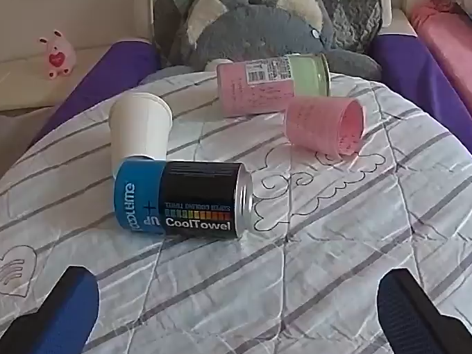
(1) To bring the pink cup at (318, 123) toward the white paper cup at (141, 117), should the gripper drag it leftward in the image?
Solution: yes
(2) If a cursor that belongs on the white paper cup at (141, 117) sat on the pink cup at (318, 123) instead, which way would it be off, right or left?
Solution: right
